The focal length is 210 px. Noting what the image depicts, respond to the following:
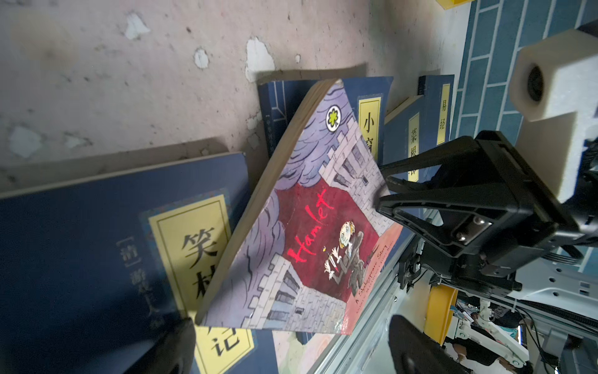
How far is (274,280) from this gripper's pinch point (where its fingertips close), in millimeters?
23

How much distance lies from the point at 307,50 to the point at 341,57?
40 mm

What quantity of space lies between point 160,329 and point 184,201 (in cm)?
4.9

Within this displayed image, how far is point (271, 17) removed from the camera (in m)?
0.112

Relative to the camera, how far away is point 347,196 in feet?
0.472

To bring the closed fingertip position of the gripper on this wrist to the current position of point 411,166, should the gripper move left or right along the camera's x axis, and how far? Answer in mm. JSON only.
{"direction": "right", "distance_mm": 99}

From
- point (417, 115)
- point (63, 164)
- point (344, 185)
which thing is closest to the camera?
point (63, 164)

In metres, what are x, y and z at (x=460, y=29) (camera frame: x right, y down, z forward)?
(0.342, -0.330, 0.424)

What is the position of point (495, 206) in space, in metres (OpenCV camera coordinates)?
(0.117, 0.001, 0.120)

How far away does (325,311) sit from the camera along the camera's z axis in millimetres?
165

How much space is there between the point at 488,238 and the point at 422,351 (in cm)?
10.9

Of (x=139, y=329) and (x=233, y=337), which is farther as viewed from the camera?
(x=233, y=337)

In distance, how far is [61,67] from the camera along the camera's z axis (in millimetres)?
64

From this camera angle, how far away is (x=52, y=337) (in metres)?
0.062

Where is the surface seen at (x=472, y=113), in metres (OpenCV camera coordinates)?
(0.488, -0.229, 0.562)

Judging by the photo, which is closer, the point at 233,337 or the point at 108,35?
the point at 108,35

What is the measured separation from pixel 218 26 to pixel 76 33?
50 millimetres

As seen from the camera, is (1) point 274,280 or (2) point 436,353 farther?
(1) point 274,280

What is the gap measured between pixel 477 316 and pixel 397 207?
4.378 feet

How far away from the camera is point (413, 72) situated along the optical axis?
276 mm

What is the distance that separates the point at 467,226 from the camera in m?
0.136

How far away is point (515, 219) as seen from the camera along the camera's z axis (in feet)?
0.392

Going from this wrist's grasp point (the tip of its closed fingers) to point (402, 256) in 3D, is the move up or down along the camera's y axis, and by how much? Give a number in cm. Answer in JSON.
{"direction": "down", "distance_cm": 3.9}

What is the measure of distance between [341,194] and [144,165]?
0.350 feet

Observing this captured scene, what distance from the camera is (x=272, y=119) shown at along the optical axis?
11.4 cm

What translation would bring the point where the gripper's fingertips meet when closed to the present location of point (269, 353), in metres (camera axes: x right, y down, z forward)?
(-0.012, 0.037, 0.038)

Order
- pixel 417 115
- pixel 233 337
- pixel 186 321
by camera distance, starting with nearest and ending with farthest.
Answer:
pixel 186 321, pixel 233 337, pixel 417 115
